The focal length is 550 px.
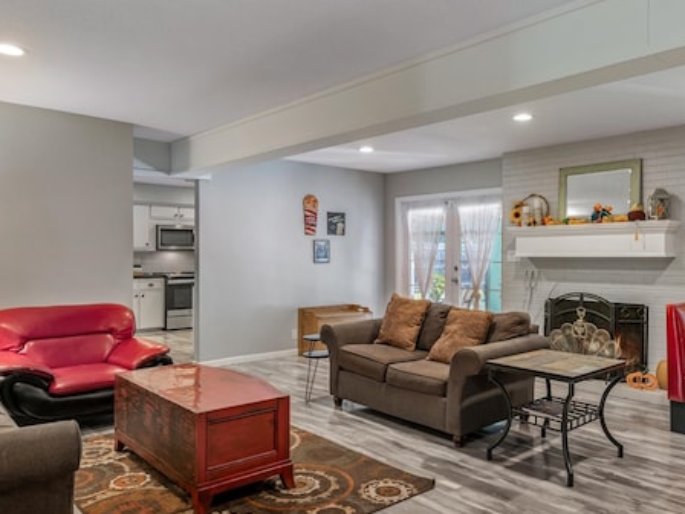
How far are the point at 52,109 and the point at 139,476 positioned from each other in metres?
3.31

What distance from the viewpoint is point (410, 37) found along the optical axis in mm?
3040

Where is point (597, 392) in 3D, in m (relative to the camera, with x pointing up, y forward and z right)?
(-1.26, 4.92, 2.38)

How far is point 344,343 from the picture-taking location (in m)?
4.70

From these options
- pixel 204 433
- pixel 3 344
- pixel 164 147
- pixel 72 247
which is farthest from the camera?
pixel 164 147

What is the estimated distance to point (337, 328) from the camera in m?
4.72

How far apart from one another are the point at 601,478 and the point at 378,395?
1708 millimetres

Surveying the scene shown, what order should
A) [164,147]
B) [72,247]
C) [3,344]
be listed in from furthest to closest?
1. [164,147]
2. [72,247]
3. [3,344]

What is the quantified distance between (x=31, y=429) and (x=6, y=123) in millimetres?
3604

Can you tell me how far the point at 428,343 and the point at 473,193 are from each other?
3146mm

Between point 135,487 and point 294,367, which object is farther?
point 294,367

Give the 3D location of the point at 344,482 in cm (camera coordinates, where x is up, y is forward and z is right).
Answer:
(-127, 308, 2)

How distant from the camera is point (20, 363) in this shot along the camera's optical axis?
12.7 feet

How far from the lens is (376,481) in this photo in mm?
3077

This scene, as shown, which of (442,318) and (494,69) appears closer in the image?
(494,69)

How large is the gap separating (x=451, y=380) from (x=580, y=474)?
95 cm

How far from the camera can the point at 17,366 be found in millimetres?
3796

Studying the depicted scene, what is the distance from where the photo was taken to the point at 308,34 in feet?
10.1

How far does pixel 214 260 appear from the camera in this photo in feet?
21.3

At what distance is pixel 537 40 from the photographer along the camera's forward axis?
2.72 metres

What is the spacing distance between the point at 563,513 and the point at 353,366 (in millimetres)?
2121

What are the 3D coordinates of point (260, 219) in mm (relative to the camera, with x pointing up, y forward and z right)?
(461, 6859, -993)
